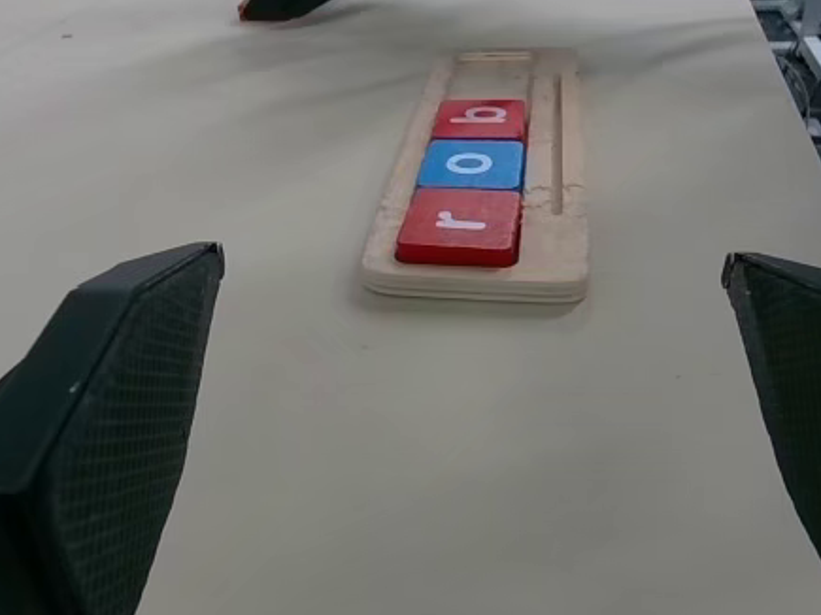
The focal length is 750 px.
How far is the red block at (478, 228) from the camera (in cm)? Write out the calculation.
Real size ≈ 3.2 cm
Endpoints: (403, 225), (520, 230)
Size in the image = √((520 - 403)² + (230 - 225)²) = 117 px
Depth = focal length × real size / size in the image = 750 × 3.2 / 117 = 20.5 cm
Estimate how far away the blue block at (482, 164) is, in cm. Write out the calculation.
Real size ≈ 3.1 cm
Endpoints: (424, 163), (522, 166)
Size in the image = √((522 - 424)² + (166 - 163)²) = 98 px
Depth = focal length × real size / size in the image = 750 × 3.1 / 98 = 23.7 cm
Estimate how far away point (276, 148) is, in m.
0.27
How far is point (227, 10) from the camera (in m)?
0.41
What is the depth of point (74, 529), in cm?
6.1
